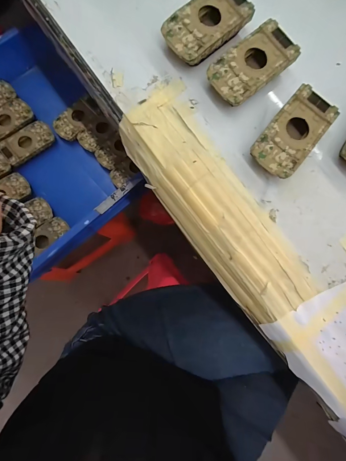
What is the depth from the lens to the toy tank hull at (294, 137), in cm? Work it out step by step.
Opposite edges: (322, 97), (265, 170)
True span across the view ~ 9.8 cm
Span in pixels = sqrt((322 - 265)**2 + (170 - 97)**2) = 93 px
Focal length ~ 230 px
Distance = focal length * true span / span in pixels = 230 * 9.8 / 93 = 24.2 cm
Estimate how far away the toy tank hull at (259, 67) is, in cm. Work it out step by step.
Opposite edges: (216, 91), (286, 35)
True span across the view ~ 9.8 cm
Span in pixels = sqrt((286 - 216)**2 + (91 - 35)**2) = 90 px
Distance = focal length * true span / span in pixels = 230 * 9.8 / 90 = 25.0 cm
